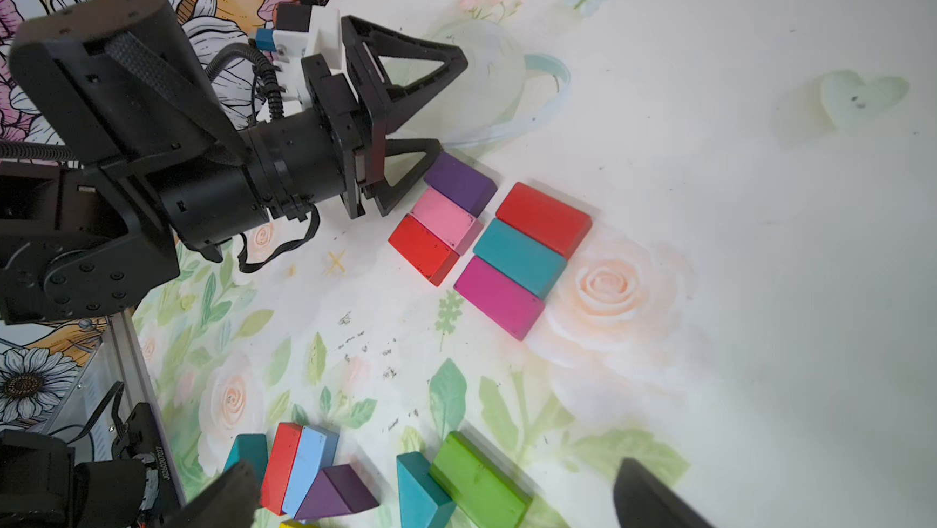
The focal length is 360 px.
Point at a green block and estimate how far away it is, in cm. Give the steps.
Location: (484, 493)
Opposite edges: (461, 508), (498, 468)
Size in the image = √((498 - 461)² + (508 - 468)²) = 54 px
Real size ≈ 3.3 cm
Depth = focal length × real size / size in the image = 360 × 3.3 / 54 = 22.0 cm
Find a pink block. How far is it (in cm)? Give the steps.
Location: (484, 286)
Opposite edges: (462, 273), (533, 322)
Size in the image = √((533 - 462)² + (322 - 273)²) = 86 px
Real size ≈ 6.0 cm
Depth = focal length × real size / size in the image = 360 × 6.0 / 86 = 25.1 cm
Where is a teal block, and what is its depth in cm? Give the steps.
Location: (509, 249)
Opposite edges: (483, 232), (556, 280)
Size in the image = √((556 - 483)² + (280 - 232)²) = 87 px
Real size ≈ 6.2 cm
Depth = focal length × real size / size in the image = 360 × 6.2 / 87 = 25.7 cm
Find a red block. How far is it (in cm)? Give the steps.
Location: (531, 211)
Opposite edges: (507, 196), (582, 239)
Size in the image = √((582 - 507)² + (239 - 196)²) = 86 px
Real size ≈ 6.1 cm
Depth = focal length × real size / size in the image = 360 × 6.1 / 86 = 25.5 cm
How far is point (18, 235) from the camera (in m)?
0.177
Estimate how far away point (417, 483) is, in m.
0.226
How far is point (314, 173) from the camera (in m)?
0.248
